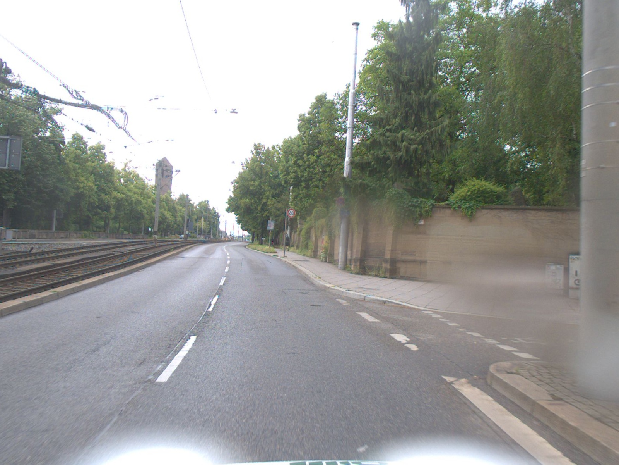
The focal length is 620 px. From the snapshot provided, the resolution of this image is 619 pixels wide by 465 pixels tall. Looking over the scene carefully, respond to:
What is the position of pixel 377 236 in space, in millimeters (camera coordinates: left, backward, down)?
(-2690, -24913, 155)

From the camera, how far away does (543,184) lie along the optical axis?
112 ft

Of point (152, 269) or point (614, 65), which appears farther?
point (152, 269)

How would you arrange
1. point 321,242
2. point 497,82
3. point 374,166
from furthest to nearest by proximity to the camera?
point 321,242, point 374,166, point 497,82

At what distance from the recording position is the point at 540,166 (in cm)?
3370

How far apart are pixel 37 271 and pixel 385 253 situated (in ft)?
41.2

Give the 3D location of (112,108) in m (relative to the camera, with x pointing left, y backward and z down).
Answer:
(7.78, -24.62, -4.66)

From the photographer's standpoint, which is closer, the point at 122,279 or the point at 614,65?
the point at 614,65

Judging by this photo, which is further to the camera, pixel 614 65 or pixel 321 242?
pixel 321 242

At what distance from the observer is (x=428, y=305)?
14.9 m

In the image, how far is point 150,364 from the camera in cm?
730

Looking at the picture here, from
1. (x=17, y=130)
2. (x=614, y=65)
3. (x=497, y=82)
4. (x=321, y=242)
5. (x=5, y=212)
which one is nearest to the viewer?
(x=614, y=65)

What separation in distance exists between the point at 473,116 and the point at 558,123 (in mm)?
6916

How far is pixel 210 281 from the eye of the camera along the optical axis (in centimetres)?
1928

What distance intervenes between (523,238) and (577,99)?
483cm

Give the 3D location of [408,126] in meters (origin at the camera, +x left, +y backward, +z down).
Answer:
(-4.16, -26.25, -4.26)

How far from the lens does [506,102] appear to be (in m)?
22.1

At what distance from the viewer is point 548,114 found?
70.4 feet

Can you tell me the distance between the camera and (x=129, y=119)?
91.4 feet

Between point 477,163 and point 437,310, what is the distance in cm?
1866

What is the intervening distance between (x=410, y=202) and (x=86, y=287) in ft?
40.9

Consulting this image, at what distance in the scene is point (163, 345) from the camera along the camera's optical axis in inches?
334

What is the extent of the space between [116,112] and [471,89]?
15376 millimetres
